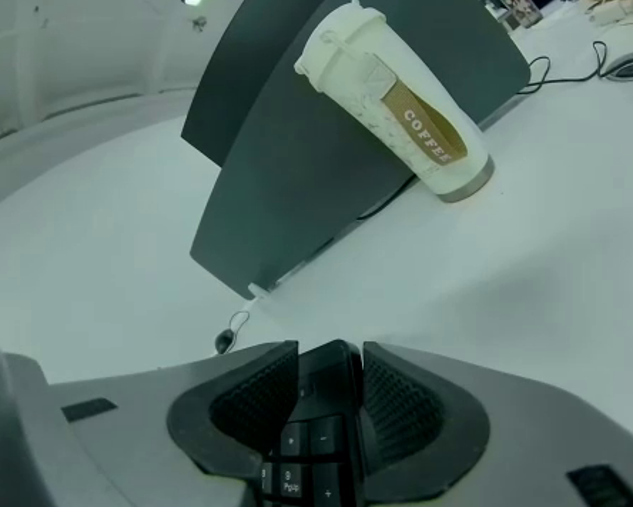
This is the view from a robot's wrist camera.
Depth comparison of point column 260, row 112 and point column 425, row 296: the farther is point column 260, row 112.
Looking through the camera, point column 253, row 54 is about 324 mm away.
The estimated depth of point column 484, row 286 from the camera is 106 mm.
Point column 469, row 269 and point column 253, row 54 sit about 507 mm from each other.
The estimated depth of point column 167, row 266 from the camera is 1288 mm.
